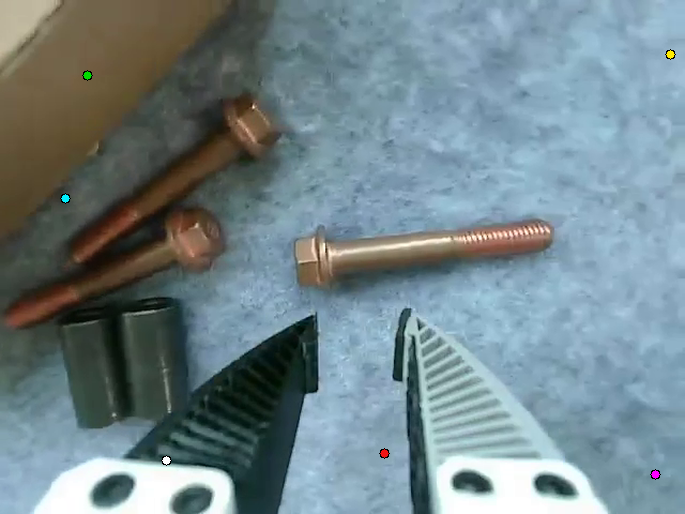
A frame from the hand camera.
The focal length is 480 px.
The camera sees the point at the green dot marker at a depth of eleven centimetres.
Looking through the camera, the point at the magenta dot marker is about fifteen centimetres away.
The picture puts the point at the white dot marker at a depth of eight centimetres.
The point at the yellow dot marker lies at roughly thirteen centimetres from the camera.
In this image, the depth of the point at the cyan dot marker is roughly fifteen centimetres.
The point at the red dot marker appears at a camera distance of sixteen centimetres.
